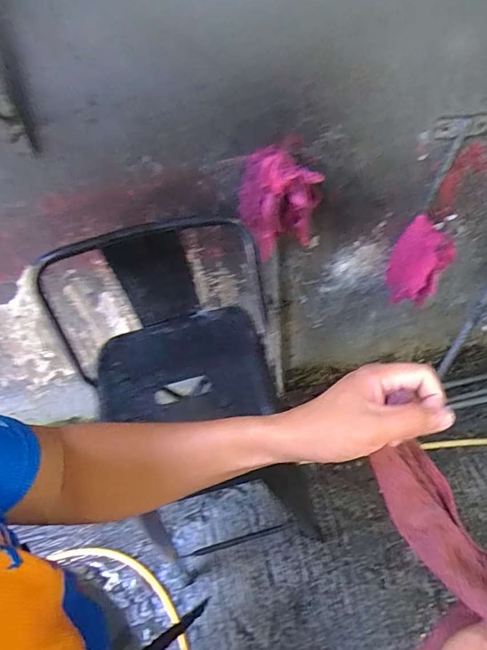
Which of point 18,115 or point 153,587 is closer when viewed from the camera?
point 18,115

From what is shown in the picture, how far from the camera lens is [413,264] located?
941 mm

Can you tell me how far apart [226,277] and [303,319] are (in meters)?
0.287

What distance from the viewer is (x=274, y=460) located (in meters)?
0.353

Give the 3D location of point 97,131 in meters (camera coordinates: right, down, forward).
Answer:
(-0.235, -0.310, 0.683)

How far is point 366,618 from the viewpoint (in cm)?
116.5

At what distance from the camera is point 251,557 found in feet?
4.124

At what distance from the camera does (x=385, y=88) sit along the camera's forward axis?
0.719 metres

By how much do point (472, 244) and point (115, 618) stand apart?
3.497ft

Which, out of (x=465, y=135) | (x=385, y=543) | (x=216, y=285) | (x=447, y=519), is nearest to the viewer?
(x=447, y=519)

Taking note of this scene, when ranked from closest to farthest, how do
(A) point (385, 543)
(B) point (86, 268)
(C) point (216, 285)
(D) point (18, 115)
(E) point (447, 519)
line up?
1. (E) point (447, 519)
2. (D) point (18, 115)
3. (B) point (86, 268)
4. (C) point (216, 285)
5. (A) point (385, 543)

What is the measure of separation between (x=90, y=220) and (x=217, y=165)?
26.4cm

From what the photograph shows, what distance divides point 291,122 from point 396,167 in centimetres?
25.1

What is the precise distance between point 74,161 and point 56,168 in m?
0.032

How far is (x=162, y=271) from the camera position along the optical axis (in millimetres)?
699

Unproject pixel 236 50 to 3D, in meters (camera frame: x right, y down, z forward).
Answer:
(-0.011, -0.407, 0.624)

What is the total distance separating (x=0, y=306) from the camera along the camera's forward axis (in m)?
0.941

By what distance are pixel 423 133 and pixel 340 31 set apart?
249mm

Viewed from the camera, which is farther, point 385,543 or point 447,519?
point 385,543

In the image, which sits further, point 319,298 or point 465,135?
point 319,298

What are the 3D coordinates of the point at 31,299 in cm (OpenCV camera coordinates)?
(-46.6, -5.6, 94.7)

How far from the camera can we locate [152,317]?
79.7 centimetres

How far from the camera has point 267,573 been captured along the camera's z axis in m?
1.238
